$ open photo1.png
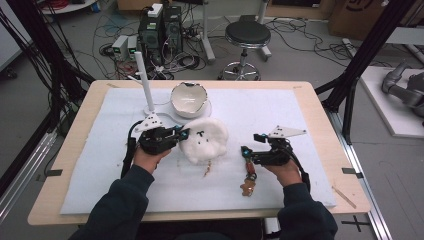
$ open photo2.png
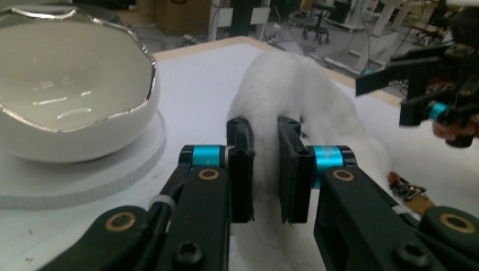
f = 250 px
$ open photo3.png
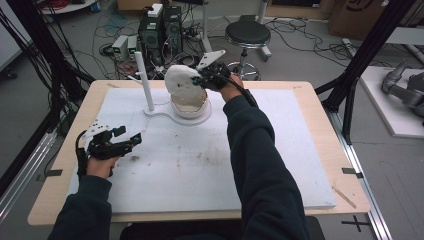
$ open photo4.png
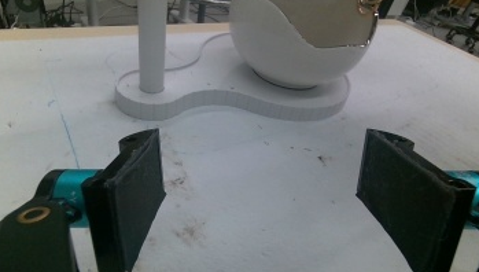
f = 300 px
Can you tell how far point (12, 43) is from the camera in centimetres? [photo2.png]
18.9 cm.

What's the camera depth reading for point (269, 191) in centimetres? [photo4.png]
20.8 cm.

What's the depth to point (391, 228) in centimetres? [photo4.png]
9.2 cm.

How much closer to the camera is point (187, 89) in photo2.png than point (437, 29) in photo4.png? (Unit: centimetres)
313.2 cm.

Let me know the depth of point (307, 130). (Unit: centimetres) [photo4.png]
27.4 cm.

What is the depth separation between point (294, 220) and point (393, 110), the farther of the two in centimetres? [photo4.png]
14.3 cm.

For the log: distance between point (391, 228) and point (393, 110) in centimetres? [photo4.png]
27.9 cm.

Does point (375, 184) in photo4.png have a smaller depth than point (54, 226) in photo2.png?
Yes.

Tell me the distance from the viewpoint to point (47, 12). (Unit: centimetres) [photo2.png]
19.5 cm.

